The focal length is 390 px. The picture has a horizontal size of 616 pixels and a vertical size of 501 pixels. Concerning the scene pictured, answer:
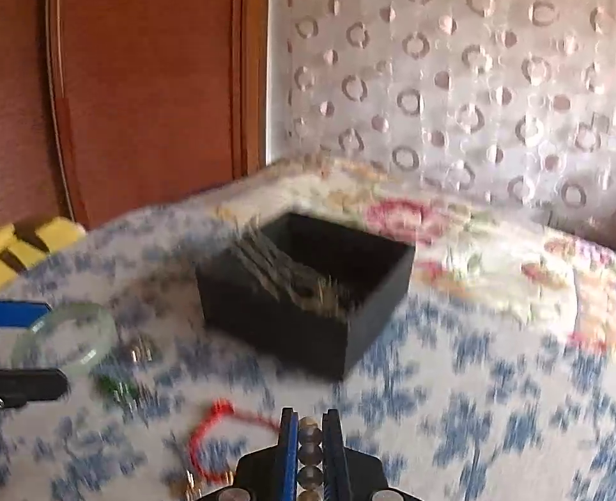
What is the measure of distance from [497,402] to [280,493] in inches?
8.81

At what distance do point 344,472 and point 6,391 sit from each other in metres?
0.158

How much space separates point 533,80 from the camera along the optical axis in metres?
1.601

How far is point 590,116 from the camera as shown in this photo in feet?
4.941

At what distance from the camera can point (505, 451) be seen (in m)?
0.203

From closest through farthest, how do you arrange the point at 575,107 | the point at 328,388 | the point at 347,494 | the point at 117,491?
1. the point at 347,494
2. the point at 117,491
3. the point at 328,388
4. the point at 575,107

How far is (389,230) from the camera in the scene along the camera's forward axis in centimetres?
113.1

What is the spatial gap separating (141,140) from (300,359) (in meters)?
1.030

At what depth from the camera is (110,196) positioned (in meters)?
1.021

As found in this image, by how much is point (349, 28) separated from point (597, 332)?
6.314 feet

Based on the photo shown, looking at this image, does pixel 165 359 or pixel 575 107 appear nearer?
pixel 165 359

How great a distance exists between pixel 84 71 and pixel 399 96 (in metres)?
1.619

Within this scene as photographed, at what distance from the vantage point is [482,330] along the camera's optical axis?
1.013 ft

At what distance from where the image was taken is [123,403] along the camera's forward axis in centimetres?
23.5

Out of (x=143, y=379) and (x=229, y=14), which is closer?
(x=143, y=379)

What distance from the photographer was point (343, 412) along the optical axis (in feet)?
0.774

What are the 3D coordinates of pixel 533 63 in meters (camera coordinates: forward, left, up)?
(1.562, -1.083, 0.985)

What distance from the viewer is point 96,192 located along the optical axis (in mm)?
974

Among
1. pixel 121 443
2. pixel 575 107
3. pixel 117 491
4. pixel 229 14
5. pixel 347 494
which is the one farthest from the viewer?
pixel 575 107

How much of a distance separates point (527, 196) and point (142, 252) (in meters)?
1.987

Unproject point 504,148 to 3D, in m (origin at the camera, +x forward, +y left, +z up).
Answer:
(1.826, -1.003, 0.571)

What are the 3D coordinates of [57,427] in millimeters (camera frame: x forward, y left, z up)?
(212, 176, -113)
